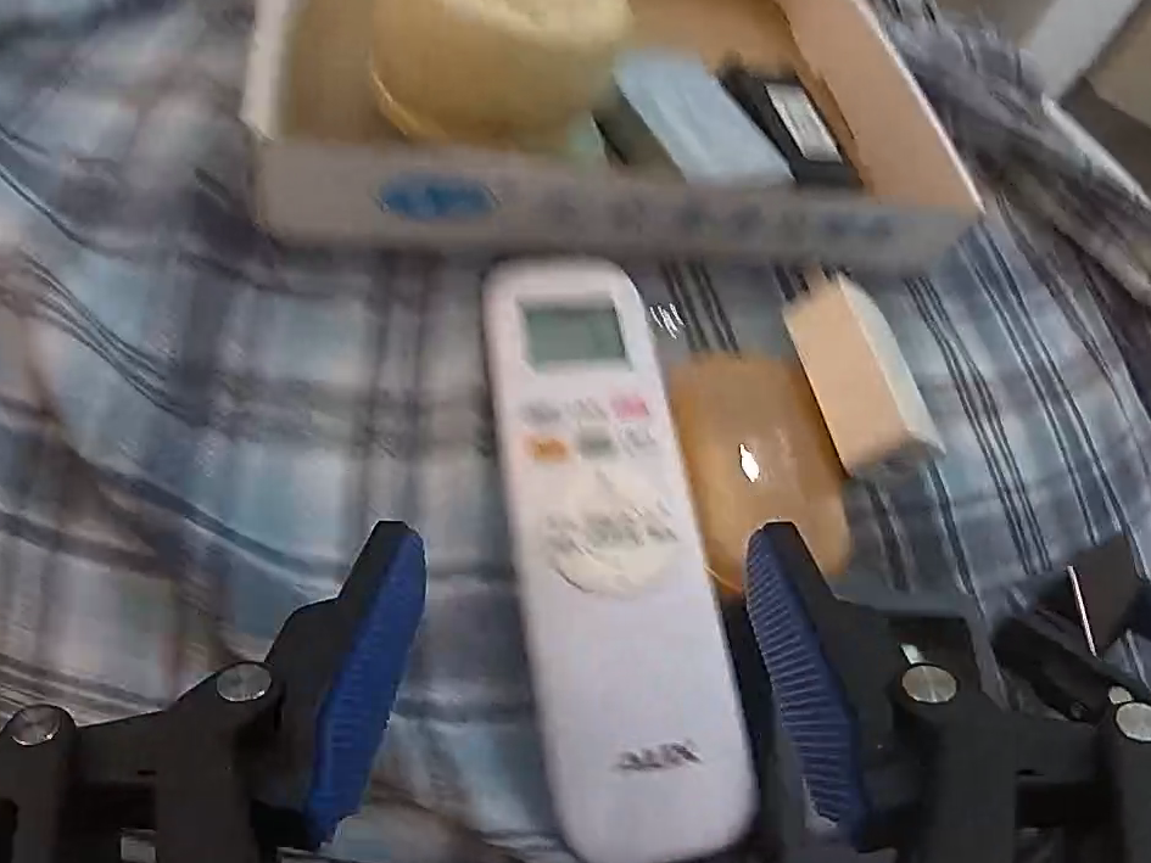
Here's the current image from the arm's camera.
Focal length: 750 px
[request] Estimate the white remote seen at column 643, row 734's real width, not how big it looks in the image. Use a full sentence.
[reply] The width across the white remote seen at column 643, row 734 works out to 0.040 meters.
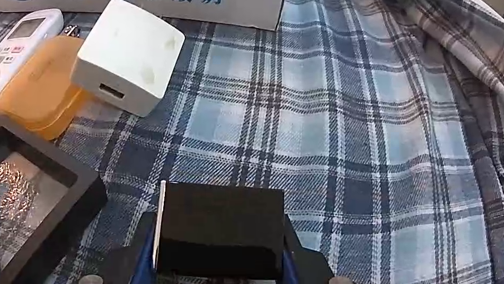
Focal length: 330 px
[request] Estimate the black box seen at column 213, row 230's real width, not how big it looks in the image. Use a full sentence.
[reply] The width across the black box seen at column 213, row 230 works out to 0.039 meters.
